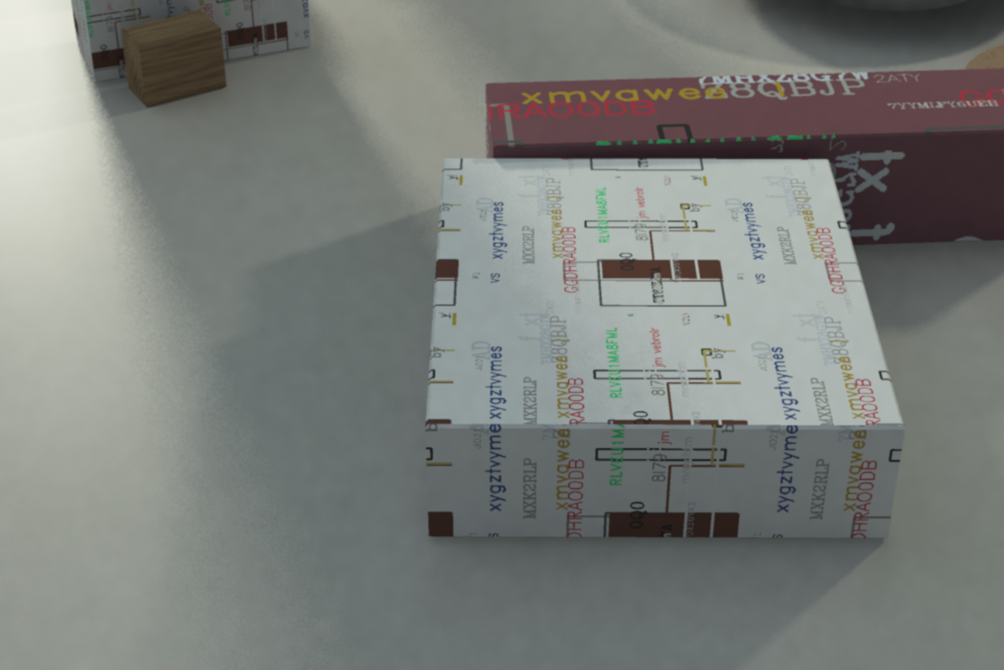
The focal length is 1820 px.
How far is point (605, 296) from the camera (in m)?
0.53
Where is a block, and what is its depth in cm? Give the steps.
Location: (174, 58)
Endpoints: (127, 70), (222, 47)
Apparent size = √((222 − 127)² + (70 − 47)²) = 98 px
True size ≈ 3.8 cm
Depth = focal length × true size / apparent size = 1820 × 3.8 / 98 = 70.6 cm
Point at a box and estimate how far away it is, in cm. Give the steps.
Location: (654, 354)
Endpoints: (431, 347), (882, 348)
Apparent size = √((882 − 431)² + (348 − 347)²) = 451 px
True size ≈ 12.6 cm
Depth = focal length × true size / apparent size = 1820 × 12.6 / 451 = 50.8 cm
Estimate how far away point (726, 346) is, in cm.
50.8
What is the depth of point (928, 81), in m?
0.63
